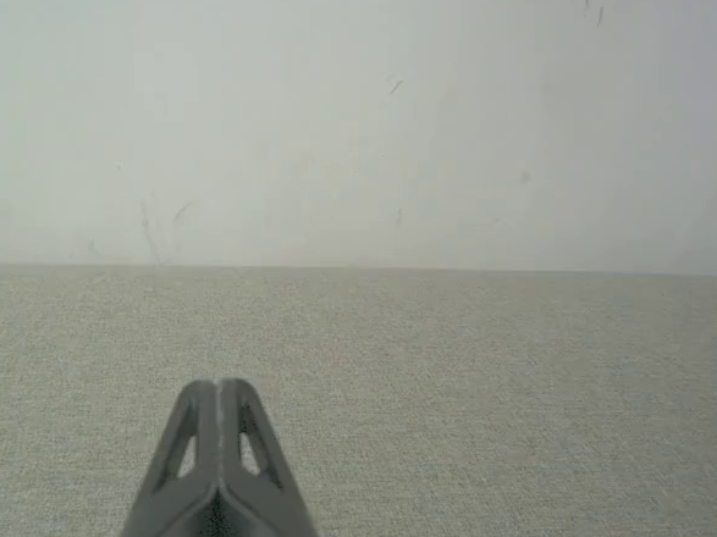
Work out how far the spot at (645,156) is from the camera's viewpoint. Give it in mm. 697 millimetres.
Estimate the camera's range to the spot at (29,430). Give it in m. 0.263 metres.
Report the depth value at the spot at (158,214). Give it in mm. 598 millimetres.
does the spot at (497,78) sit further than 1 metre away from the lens No.
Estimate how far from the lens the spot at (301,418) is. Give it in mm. 297 millimetres.
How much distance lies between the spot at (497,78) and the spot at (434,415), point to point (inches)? 16.1 inches.
